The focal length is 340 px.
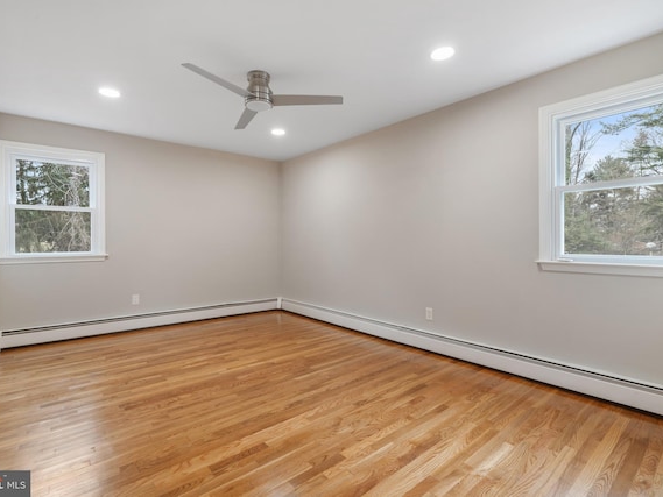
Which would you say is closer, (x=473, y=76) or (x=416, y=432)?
(x=416, y=432)

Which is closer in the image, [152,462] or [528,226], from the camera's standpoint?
[152,462]

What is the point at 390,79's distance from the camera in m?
2.94

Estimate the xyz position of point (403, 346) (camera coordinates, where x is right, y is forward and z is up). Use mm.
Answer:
(802, 3868, -1092)

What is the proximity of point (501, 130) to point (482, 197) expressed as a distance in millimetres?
597

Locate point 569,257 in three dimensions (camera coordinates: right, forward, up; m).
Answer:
(1.90, 2.81, -0.07)

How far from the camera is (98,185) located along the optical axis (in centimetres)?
416

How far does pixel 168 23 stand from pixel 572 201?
3207mm

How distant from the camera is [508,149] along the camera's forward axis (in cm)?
307

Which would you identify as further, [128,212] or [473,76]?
[128,212]

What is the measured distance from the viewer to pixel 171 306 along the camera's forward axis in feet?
15.6

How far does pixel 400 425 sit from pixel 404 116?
3068 mm

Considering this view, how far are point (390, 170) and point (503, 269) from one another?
5.54ft

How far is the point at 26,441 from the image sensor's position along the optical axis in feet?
6.31

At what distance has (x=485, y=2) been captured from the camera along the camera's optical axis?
2.03 meters

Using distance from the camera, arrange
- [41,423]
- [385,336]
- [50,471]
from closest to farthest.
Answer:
[50,471]
[41,423]
[385,336]

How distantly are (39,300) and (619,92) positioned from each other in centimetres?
574

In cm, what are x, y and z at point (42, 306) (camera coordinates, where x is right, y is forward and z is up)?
(-327, 382, -66)

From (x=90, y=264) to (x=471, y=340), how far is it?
4.40 meters

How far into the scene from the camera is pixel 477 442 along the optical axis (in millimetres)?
2003

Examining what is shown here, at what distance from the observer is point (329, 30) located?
7.42 ft

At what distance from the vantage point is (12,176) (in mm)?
3687

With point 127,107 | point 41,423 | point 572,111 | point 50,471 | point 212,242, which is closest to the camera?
point 50,471
